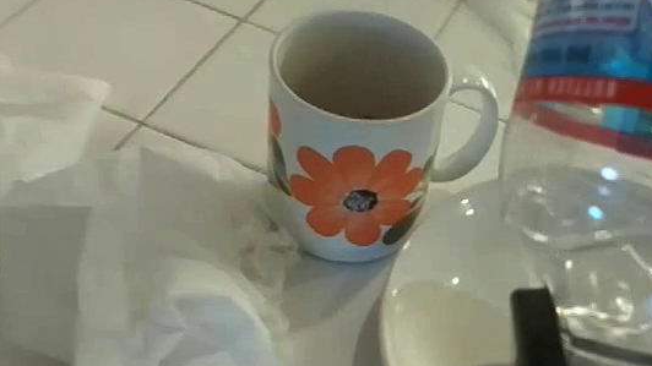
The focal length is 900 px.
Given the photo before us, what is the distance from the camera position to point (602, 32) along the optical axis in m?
0.138

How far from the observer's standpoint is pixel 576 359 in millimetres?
145

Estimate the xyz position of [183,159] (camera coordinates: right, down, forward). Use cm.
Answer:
(-7.0, -1.1, 47.6)

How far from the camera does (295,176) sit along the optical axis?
420 millimetres

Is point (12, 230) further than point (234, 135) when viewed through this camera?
No

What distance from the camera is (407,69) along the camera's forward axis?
43.5cm

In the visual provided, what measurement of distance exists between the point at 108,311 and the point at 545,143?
0.277m

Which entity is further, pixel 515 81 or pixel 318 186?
pixel 515 81

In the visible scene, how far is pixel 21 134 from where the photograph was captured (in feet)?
1.519

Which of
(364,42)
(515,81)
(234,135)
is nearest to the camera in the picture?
(364,42)

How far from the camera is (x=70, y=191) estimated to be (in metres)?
0.423

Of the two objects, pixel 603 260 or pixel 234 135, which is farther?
pixel 234 135

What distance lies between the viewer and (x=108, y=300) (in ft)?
1.279

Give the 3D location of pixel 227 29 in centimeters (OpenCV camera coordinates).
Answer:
(-5.9, -9.6, 59.1)

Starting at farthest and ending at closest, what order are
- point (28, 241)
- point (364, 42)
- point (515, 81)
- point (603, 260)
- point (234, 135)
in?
1. point (515, 81)
2. point (234, 135)
3. point (364, 42)
4. point (28, 241)
5. point (603, 260)

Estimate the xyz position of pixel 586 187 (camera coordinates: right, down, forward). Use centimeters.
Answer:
(4.2, 0.1, 14.2)

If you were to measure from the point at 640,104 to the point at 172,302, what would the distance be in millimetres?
285

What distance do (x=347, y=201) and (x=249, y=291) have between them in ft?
0.197

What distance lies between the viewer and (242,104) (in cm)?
54.3

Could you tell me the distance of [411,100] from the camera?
17.13 inches

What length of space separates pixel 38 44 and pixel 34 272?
21.3 cm

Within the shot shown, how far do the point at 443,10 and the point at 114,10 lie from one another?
0.692 ft

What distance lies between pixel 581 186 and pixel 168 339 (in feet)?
0.905
